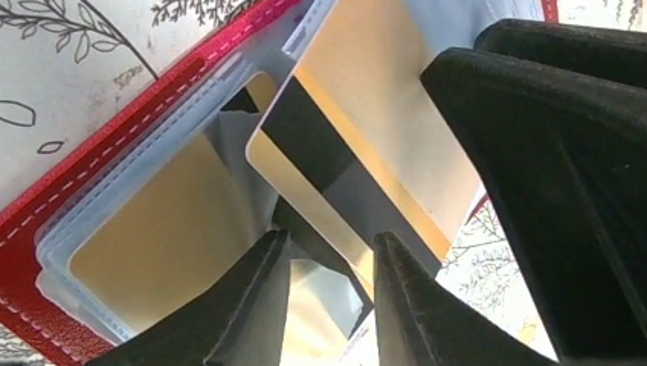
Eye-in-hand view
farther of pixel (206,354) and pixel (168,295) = pixel (168,295)
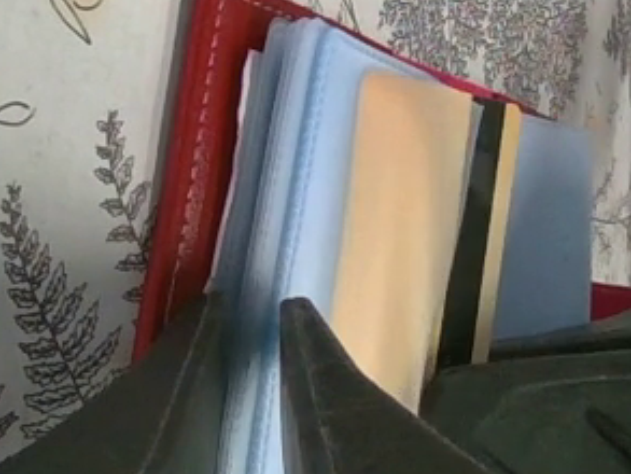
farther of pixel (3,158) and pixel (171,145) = pixel (171,145)
